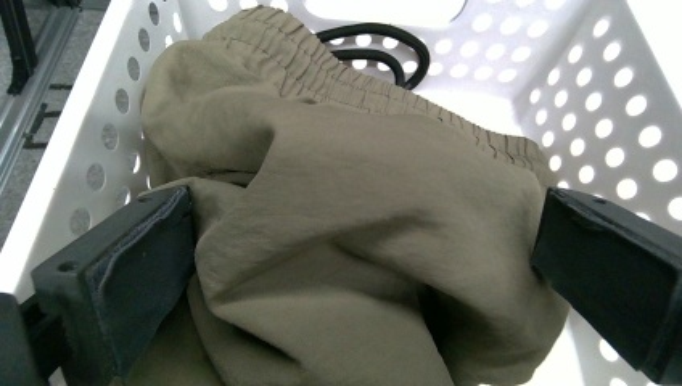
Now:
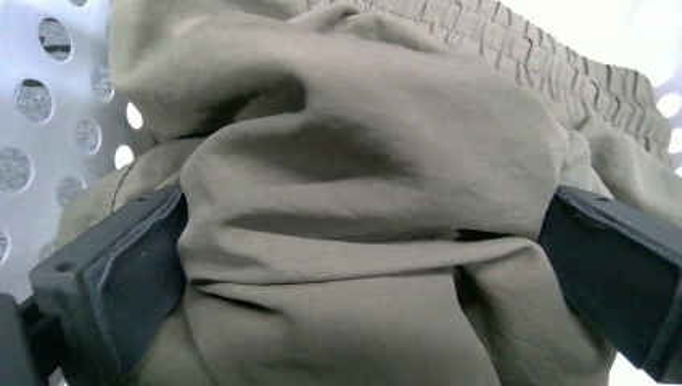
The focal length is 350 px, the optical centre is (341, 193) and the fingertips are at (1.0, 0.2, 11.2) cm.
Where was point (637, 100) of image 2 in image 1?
[528, 158]
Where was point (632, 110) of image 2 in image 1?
[523, 164]
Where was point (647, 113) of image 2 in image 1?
[534, 166]
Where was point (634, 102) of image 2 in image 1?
[525, 159]
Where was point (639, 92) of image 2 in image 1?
[529, 152]
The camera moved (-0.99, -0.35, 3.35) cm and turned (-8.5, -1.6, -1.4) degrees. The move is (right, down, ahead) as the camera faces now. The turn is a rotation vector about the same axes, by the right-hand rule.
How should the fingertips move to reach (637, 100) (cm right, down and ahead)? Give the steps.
In image 1: (528, 158)
Lens distortion: small
With the camera's turn undone = (528, 158) rotated by (8.5, 1.6, 1.4) degrees = (547, 108)
Parallax in x = 547 - 637 = -90 px
Pixels from centre = 547 - 341 = 206 px
Depth = (focal length · move right - pixels from centre · move ahead) / parallax = (350 · (-0.99) - 206 · 3.35) / (-90) = (-346.5 - 690.1) / (-90) = -1036.6 / (-90) = 11.5 cm
Right of the camera = (x - centre x) · depth / focal length = (637 - 341) · 11.5 / 350 = 9.7 cm
Down from the camera = (y - centre y) · depth / focal length = (100 - 193) · 11.5 / 350 = -3.1 cm
Offset = (right, down, depth) - fingertips = (9.7, -3.1, 11.5) - (1.0, 0.2, 11.2) = (8.7, -3.3, 0.3) cm
Between the fingers? no
